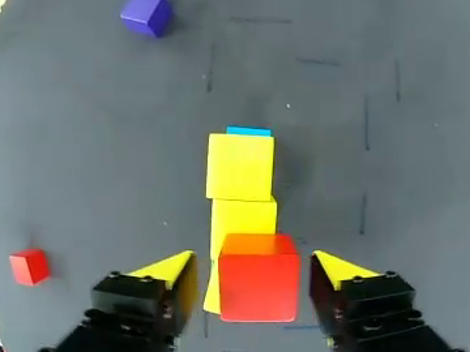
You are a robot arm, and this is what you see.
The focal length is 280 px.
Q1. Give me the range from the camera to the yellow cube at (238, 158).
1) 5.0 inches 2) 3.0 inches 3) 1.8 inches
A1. 1

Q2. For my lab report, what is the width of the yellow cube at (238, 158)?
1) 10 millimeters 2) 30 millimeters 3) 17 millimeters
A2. 2

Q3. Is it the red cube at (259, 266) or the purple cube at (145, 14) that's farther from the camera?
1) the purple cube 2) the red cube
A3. 1

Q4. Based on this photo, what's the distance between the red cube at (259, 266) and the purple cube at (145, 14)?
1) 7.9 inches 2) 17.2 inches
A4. 1

